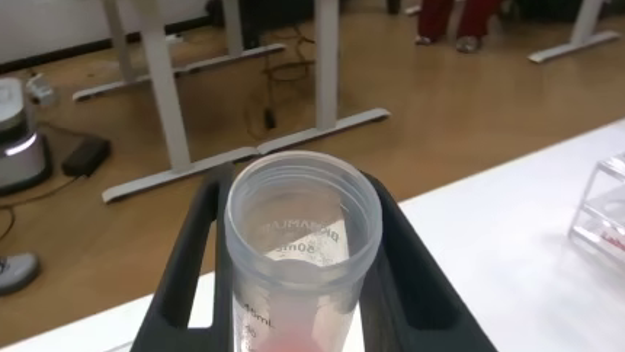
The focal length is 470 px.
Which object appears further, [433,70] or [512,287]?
[433,70]

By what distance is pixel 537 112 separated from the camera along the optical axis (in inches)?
80.22

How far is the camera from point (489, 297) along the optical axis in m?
0.35

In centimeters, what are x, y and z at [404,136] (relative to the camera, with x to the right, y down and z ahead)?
(35.2, -15.3, 190.8)

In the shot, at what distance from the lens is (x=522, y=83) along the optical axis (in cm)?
225.5

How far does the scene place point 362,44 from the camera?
2.71 m

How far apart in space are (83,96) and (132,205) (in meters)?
1.02

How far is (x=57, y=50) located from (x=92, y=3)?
0.36 metres

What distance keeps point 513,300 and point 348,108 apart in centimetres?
179.6

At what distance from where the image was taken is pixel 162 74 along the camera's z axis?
1.45 m

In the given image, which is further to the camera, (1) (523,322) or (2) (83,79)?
(2) (83,79)

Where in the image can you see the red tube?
(294, 284)

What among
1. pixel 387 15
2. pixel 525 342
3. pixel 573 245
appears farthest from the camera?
pixel 387 15

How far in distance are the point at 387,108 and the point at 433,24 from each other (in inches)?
30.66

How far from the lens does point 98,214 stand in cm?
151.7

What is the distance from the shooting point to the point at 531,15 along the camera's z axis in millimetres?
2882

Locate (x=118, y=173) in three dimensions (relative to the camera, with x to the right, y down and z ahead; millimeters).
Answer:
(-740, -10, 1715)

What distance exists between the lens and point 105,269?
131.1 centimetres
